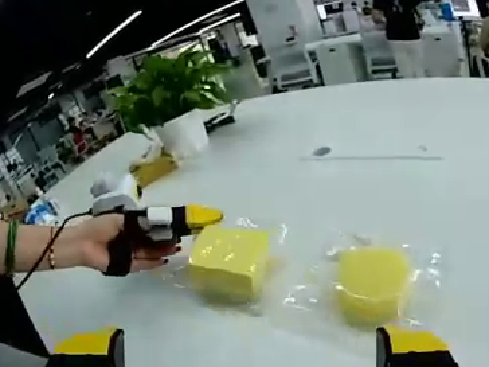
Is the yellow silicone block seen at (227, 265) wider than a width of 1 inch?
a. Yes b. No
a

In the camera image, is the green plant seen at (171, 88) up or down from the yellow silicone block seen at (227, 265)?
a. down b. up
b

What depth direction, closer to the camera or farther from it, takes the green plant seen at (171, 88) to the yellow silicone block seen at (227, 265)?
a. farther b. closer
b

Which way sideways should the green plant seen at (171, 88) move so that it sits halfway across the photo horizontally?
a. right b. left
a

